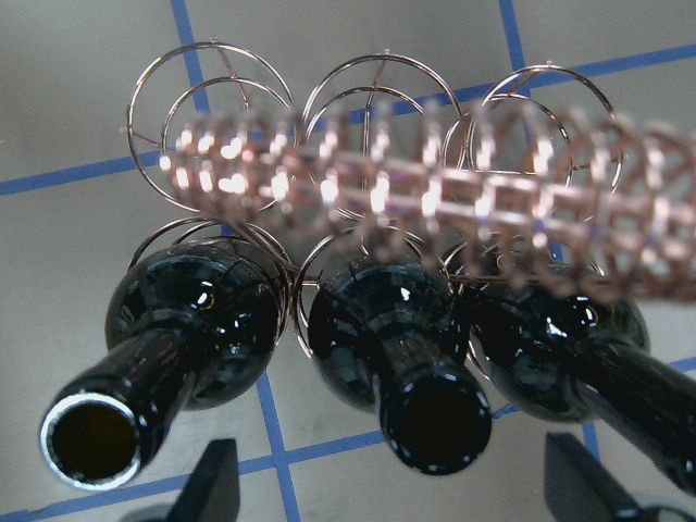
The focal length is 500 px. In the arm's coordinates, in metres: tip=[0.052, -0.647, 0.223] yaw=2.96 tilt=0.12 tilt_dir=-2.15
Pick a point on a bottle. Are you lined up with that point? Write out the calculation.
Bottle: at (197, 312)
Spot straight below the gripper: (374, 404)
Offset right in the picture ≈ -0.067 m
Offset up in the picture ≈ 0.042 m
Picture right, in the arm's axes = (cos(yaw), sin(yaw)) = (cos(2.96), sin(2.96)) = (-0.984, 0.181)
Picture up, in the arm's axes = (-sin(yaw), cos(yaw)) = (-0.181, -0.984)
Move = offset right · picture right + offset up · picture up = -0.067 · (-0.984, 0.181) + 0.042 · (-0.181, -0.984) = (0.058, -0.053) m
Target = tip + move = (0.052, -0.647) + (0.058, -0.053) = (0.110, -0.700) m
Length of the move = √(0.058² + (-0.053)²) = 0.079 m
Lined up (within 0.02 m)? 0.079 ≥ 0.02, so no
